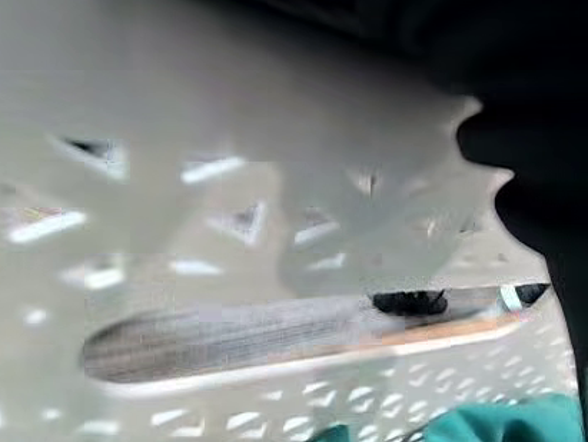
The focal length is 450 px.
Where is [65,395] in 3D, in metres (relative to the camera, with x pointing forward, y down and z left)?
(0.097, 0.036, 0.045)

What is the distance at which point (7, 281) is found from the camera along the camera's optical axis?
8.1 cm

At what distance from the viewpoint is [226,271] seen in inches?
3.37

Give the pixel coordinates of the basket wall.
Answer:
(115, 173)

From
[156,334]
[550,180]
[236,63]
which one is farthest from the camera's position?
[156,334]

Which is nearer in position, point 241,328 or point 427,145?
point 427,145

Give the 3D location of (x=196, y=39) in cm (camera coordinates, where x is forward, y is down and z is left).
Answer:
(7.0, -2.6, 1.3)

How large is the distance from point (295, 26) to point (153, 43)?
0.021 m

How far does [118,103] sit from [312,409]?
3.80 inches

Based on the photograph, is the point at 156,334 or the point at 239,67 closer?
the point at 239,67

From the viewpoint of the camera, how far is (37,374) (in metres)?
0.093

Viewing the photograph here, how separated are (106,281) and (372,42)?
0.202ft

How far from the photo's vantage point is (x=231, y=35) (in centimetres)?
7.2

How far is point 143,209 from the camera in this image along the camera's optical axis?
3.01 inches

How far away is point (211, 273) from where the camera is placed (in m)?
0.085

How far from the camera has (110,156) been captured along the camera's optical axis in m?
0.074

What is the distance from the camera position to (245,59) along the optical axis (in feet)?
0.241
